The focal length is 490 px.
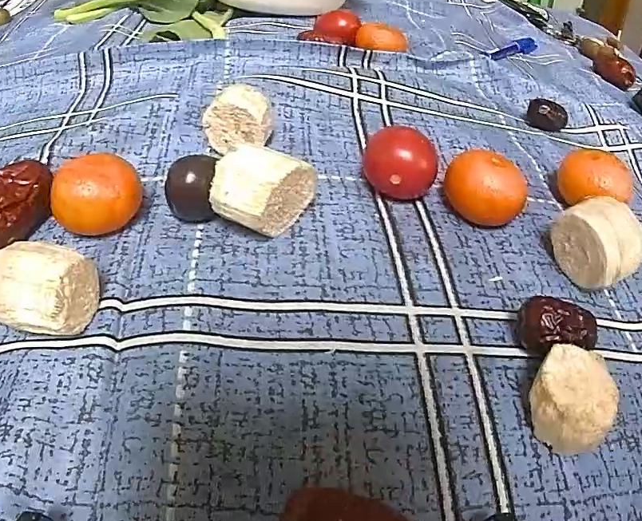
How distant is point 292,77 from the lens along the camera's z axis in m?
0.26

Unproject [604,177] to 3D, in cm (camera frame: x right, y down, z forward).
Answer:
(12.4, -4.3, 19.0)

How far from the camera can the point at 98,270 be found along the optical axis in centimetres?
15.3

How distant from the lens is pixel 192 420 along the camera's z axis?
0.386ft

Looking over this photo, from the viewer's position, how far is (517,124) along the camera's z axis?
0.874 ft

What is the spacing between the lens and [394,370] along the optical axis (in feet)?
0.45

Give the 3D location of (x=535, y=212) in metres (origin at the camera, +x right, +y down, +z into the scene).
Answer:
(0.093, -0.025, 0.201)

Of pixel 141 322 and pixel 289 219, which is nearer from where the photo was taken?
pixel 141 322

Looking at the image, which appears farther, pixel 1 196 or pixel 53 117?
pixel 53 117

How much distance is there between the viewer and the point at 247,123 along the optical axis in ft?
0.64

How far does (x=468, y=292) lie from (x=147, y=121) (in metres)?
0.15

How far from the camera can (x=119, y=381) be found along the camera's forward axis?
4.93 inches

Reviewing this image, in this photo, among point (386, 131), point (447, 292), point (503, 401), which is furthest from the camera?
point (386, 131)

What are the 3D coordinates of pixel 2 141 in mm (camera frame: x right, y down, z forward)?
(-165, -74, 220)

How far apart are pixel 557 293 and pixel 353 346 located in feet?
0.27

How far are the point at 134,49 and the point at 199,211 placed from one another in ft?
0.53

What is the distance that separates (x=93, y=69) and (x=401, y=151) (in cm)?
19.7

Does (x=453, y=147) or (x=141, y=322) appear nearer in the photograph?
(x=141, y=322)

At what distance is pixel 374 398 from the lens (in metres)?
0.13

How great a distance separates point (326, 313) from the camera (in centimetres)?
14.9

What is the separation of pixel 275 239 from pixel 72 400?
0.09m

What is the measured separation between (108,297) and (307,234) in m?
0.07

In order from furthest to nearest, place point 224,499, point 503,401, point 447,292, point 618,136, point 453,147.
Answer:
1. point 618,136
2. point 453,147
3. point 447,292
4. point 503,401
5. point 224,499
